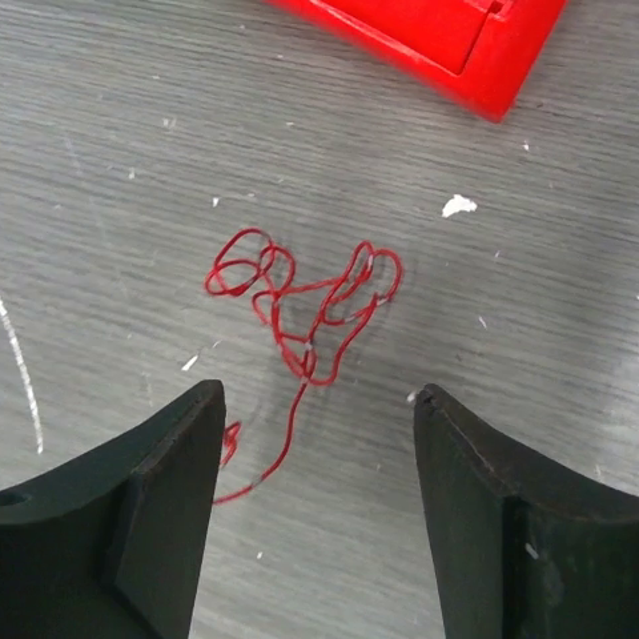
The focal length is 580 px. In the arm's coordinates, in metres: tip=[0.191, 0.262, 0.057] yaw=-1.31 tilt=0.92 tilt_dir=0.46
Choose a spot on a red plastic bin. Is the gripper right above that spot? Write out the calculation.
Red plastic bin: at (465, 43)
Going straight down, the gripper lands at: (351, 383)
Offset right in the image ~ 0.038 m
Offset up in the image ~ 0.089 m
Image right, in the arm's axes = (cos(yaw), sin(yaw)) = (cos(-1.31), sin(-1.31)) = (0.258, -0.966)
Image up, in the arm's axes = (-sin(yaw), cos(yaw)) = (0.966, 0.258)
Move = offset right * image right + offset up * image up = 0.038 * (0.258, -0.966) + 0.089 * (0.966, 0.258) = (0.096, -0.014) m
Target = tip + move = (0.191, 0.262) + (0.096, -0.014) = (0.287, 0.248) m
Distance to move = sqrt(0.096**2 + (-0.014)**2) = 0.097 m
Lined up (within 0.02 m)? 0.097 >= 0.02, so no
